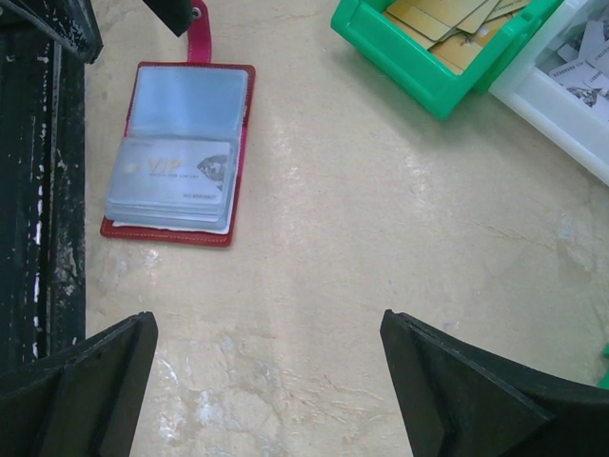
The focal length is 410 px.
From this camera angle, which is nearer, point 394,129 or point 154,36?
point 394,129

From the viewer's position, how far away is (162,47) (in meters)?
0.365

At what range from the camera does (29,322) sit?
0.953ft

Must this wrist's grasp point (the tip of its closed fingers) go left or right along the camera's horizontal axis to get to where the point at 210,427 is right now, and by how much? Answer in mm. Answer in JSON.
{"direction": "left", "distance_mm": 51}

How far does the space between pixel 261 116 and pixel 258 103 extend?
1.3cm

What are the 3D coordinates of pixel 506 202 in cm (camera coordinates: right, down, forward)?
(14.9, -1.9, 31.6)

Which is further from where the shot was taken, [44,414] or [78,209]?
[78,209]

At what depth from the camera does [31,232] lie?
31.2cm

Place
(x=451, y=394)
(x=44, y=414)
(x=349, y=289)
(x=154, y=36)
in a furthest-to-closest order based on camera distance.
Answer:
(x=154, y=36) → (x=349, y=289) → (x=451, y=394) → (x=44, y=414)

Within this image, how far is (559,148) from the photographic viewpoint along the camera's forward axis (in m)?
0.328

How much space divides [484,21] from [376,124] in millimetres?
123

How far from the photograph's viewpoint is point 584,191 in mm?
317

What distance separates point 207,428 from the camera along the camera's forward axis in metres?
0.272

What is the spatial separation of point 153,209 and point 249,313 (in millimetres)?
106

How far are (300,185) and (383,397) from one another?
16.3cm

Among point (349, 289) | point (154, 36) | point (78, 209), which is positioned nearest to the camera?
point (349, 289)

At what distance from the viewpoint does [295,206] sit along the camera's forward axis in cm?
31.7

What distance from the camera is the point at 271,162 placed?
0.328 metres

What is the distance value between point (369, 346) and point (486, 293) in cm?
9.0

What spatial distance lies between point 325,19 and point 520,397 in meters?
0.366

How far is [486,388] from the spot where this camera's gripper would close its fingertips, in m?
0.081

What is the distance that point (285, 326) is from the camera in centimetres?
29.1

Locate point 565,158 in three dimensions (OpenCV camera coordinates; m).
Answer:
(0.197, -0.053, 0.326)

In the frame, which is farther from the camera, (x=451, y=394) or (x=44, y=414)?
(x=451, y=394)

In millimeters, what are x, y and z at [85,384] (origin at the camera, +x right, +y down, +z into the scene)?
(-50, 35, 89)

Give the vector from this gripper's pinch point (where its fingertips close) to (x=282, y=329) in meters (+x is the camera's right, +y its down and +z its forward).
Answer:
(-0.004, 0.043, 0.143)

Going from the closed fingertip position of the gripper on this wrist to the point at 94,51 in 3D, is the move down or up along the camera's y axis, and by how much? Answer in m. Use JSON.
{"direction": "up", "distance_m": 0.111}
